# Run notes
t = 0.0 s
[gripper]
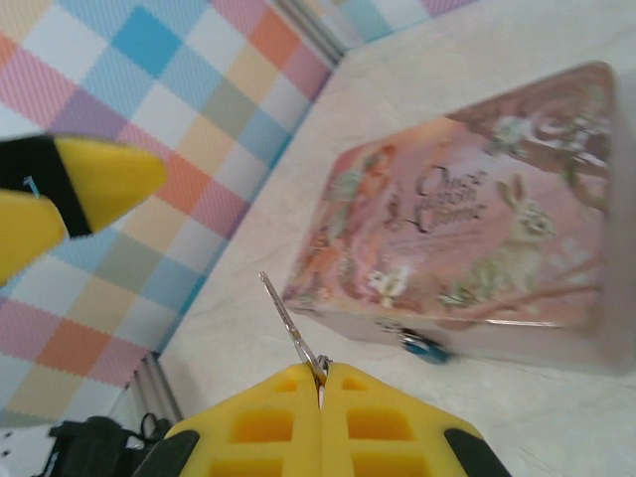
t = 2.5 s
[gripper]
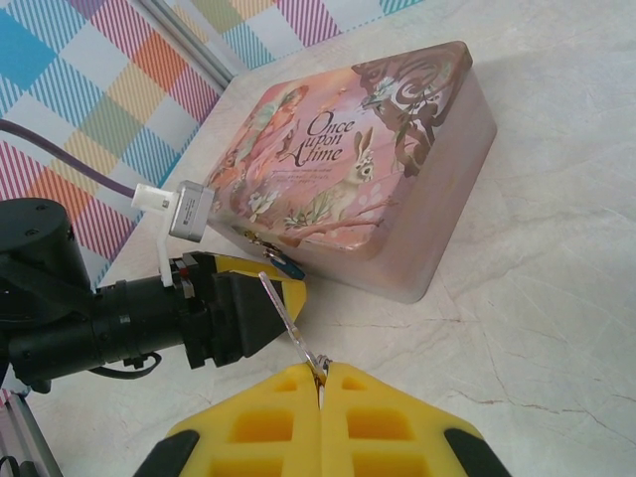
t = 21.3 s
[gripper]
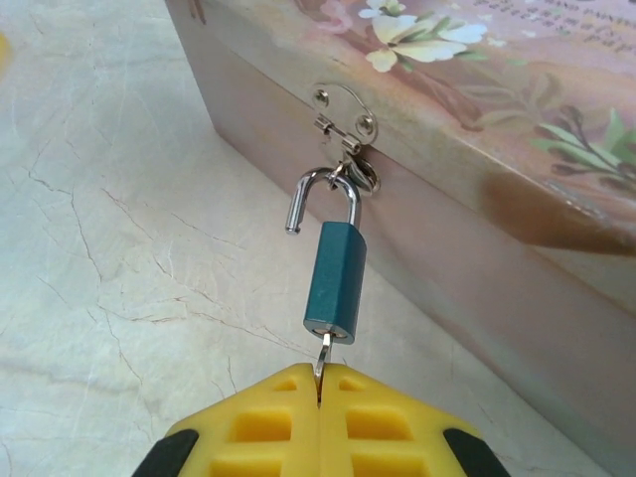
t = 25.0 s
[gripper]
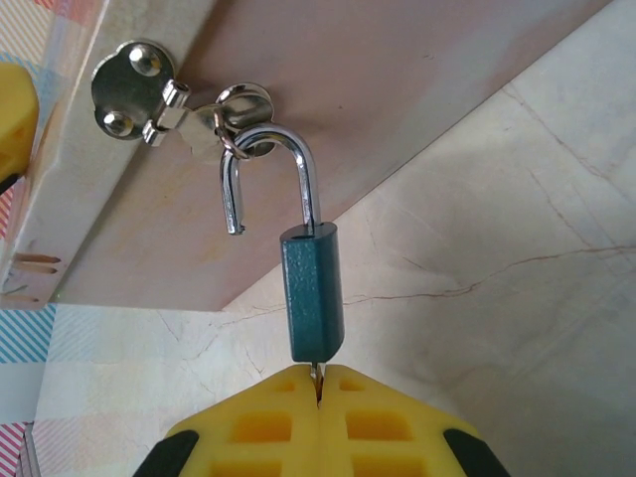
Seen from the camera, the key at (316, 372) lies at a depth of 3.3 inches.
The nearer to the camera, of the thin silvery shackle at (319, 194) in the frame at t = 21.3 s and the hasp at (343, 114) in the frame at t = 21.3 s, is the hasp.
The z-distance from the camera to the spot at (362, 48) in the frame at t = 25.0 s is 3.1 inches.
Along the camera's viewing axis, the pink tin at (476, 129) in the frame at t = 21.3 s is 3.1 inches out.
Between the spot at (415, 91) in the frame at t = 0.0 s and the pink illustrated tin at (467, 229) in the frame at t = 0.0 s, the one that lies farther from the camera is the spot at (415, 91) in the frame at t = 0.0 s.
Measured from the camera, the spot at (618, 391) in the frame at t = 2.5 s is 7.5 inches away.
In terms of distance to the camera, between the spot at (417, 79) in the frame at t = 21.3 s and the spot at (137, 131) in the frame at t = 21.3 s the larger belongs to the spot at (137, 131) in the frame at t = 21.3 s.
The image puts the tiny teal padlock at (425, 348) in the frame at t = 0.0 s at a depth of 11.0 inches.
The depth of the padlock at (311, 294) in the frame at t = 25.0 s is 3.1 inches.
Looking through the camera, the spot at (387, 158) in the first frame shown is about 13.8 inches away.
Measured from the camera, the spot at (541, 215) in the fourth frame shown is 3.4 inches away.
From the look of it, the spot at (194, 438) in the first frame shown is 2.4 inches from the camera.
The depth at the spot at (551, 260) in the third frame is 3.1 inches.
